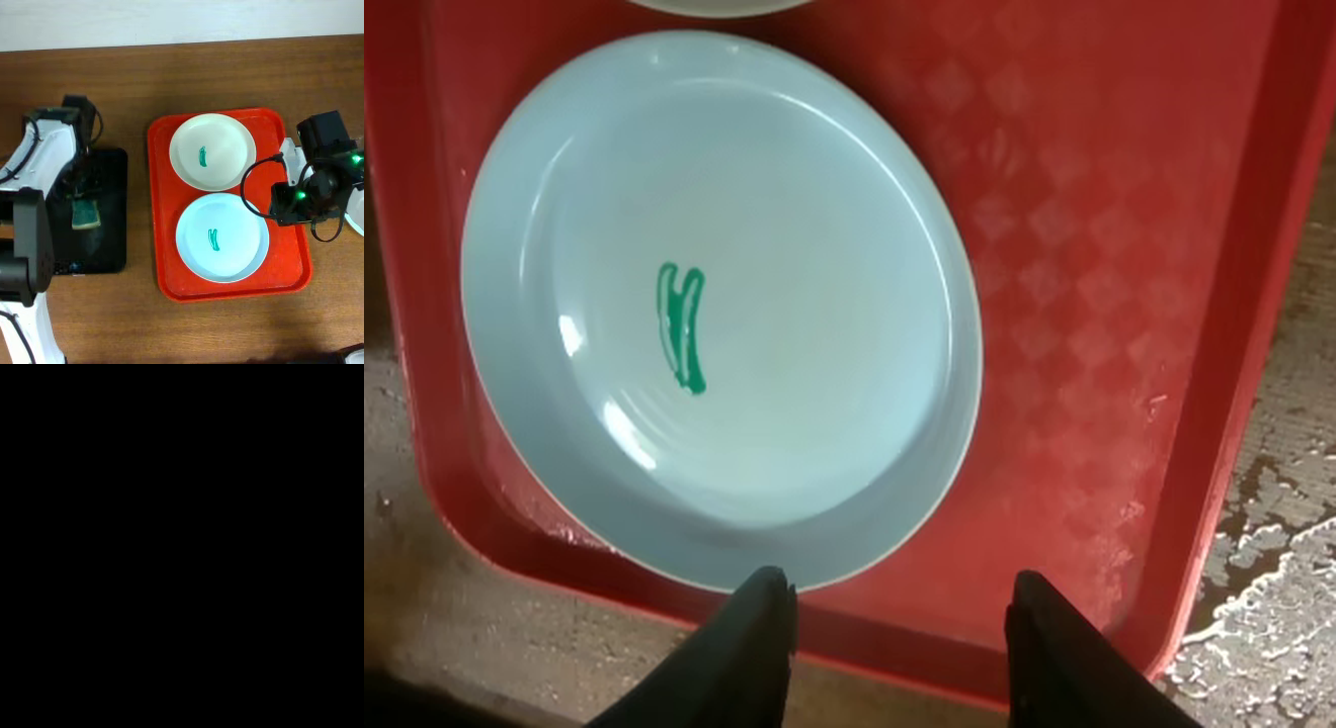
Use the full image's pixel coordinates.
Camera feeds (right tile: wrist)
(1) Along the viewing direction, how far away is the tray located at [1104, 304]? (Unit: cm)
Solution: around 19.6 centimeters
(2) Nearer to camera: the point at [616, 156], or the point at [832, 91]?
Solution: the point at [832, 91]
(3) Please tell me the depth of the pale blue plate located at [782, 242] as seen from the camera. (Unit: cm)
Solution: around 21.8 centimeters
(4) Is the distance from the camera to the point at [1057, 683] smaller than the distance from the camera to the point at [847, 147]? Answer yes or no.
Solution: yes
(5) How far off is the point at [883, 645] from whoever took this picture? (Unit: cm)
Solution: around 25.0 centimeters
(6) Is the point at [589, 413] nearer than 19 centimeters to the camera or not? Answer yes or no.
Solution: no
